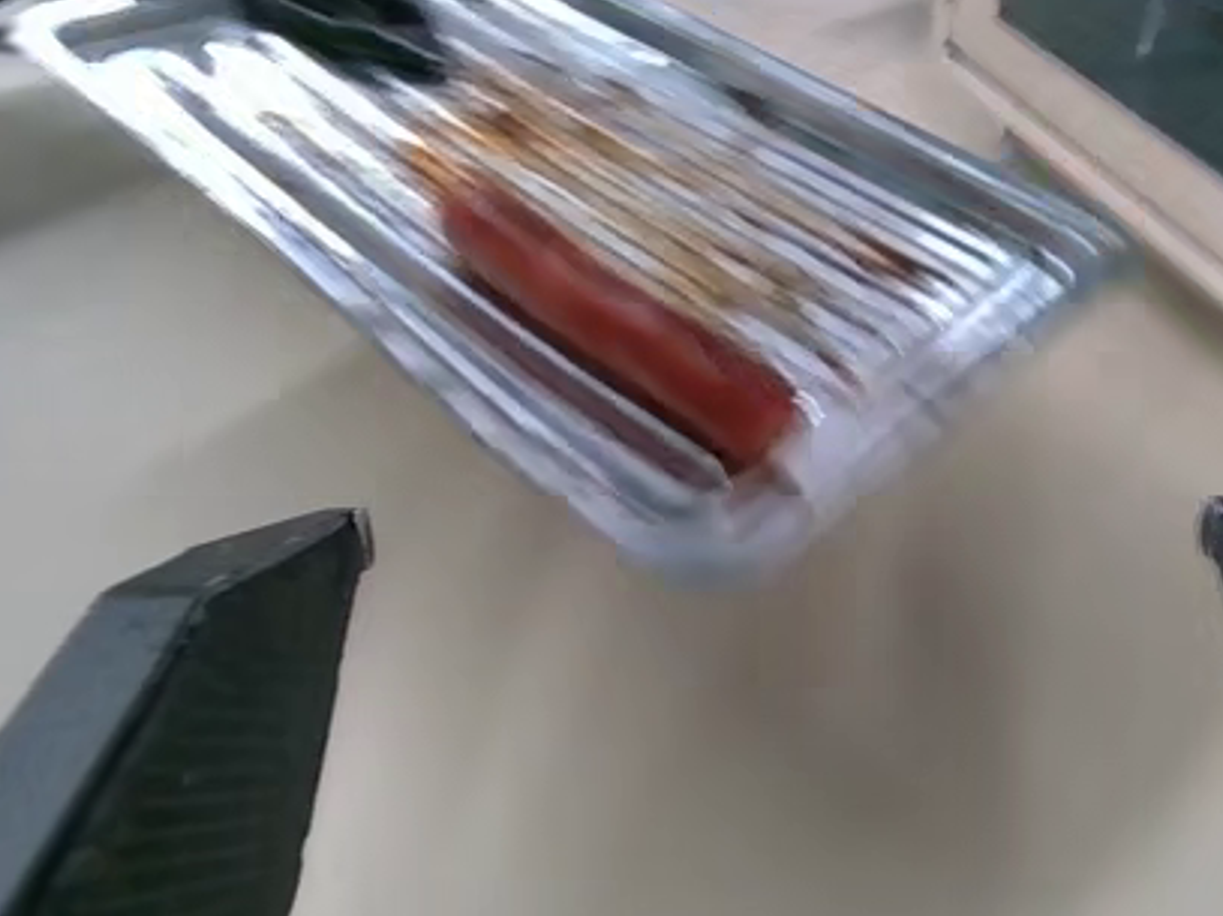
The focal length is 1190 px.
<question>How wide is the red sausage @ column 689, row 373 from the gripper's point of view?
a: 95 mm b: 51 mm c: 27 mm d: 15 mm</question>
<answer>d: 15 mm</answer>
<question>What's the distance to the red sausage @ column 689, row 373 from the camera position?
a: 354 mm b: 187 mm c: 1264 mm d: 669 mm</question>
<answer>b: 187 mm</answer>
